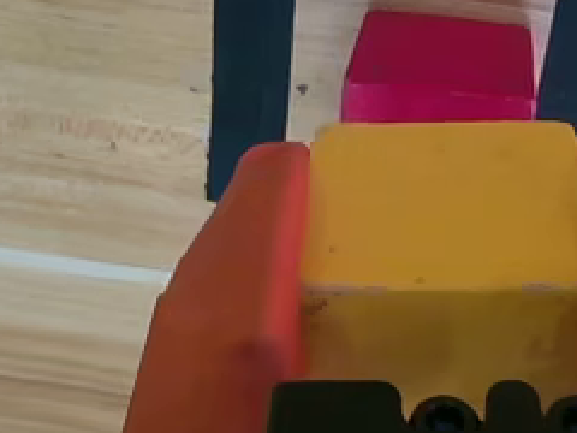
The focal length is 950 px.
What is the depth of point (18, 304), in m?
0.282
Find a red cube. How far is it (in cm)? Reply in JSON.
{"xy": [436, 63], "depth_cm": 20.3}
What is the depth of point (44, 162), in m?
0.257
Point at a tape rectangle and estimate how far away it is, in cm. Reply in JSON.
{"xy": [253, 6], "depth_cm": 23.0}
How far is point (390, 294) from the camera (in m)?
0.119
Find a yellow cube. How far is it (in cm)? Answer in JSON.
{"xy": [457, 215], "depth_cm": 13.0}
